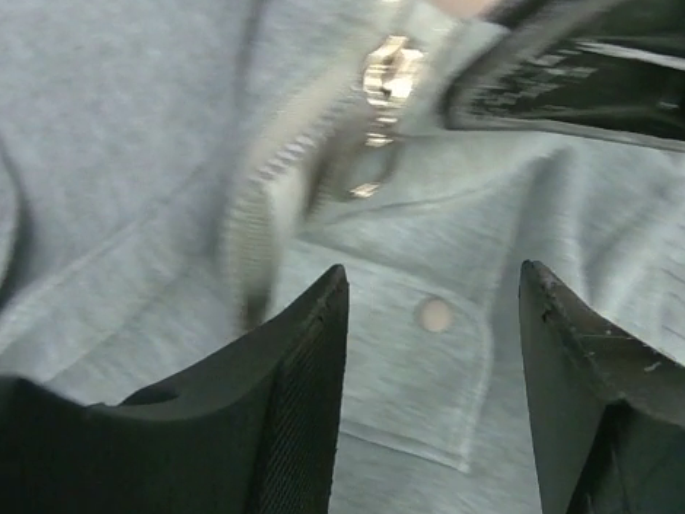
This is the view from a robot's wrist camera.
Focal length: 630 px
- With y growing downward, would a filter keeping objects whose y is smaller than the y of the zipper slider at pixel (389, 76) keep the snap at pixel (435, 315)?
(1) no
(2) yes
- (1) no
- Using top-left origin pixel coordinates, which of the zipper slider at pixel (389, 76) or the snap at pixel (435, 315) has the maximum vertical coordinate?
(1) the snap
(2) the zipper slider
- (1) the snap
